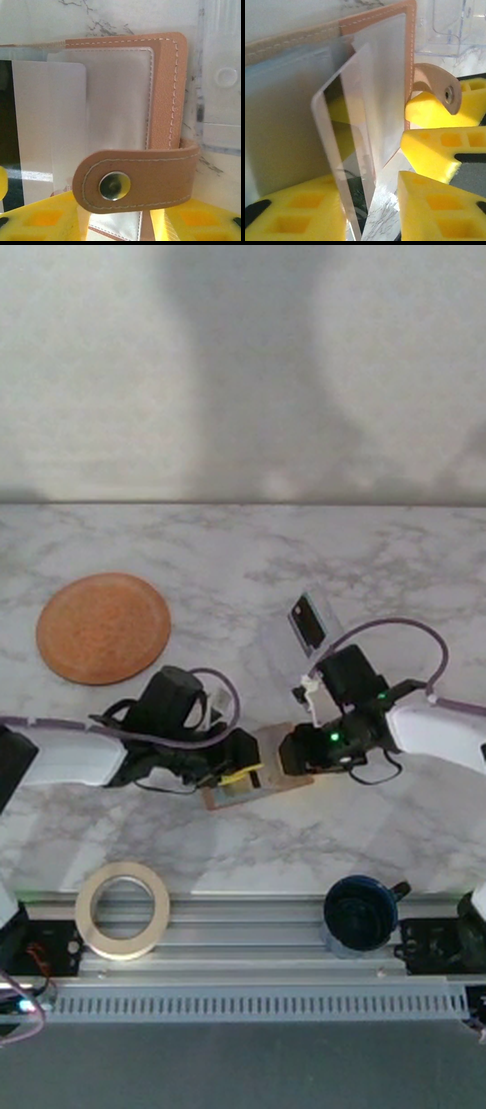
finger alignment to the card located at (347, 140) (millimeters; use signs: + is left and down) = +11, -24
